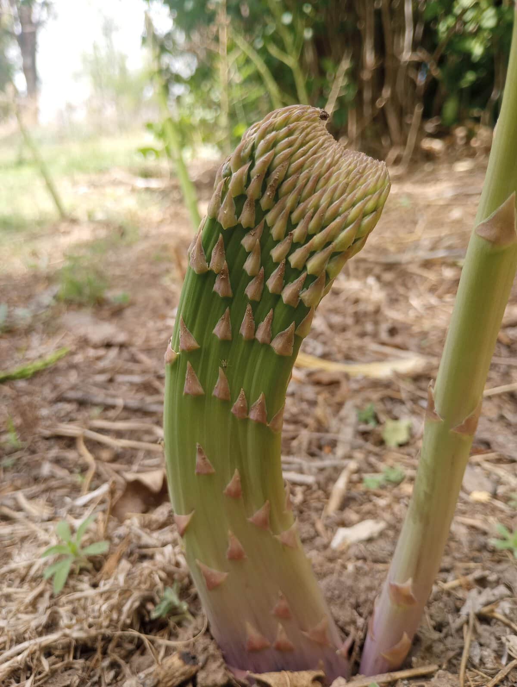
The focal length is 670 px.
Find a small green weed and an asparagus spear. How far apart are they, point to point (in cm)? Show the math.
Small green weed: pixel (70, 552), depth ≈ 26.0 cm
Asparagus spear: pixel (250, 373), depth ≈ 17.7 cm
Difference in the image plane ≈ 10.1 cm
Depth difference = 26.0 − 17.7 = 8.3 cm
Straight-line distance = √(difference in the image plane² + depth difference²) = √(10.1² + 8.3²) = 13.1 cm
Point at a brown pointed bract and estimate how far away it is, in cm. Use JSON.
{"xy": [198, 257], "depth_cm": 17.0}
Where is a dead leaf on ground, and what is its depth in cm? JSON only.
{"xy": [366, 367], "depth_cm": 43.7}
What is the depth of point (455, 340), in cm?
17.4
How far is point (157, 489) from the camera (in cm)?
30.2
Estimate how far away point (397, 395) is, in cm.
40.0
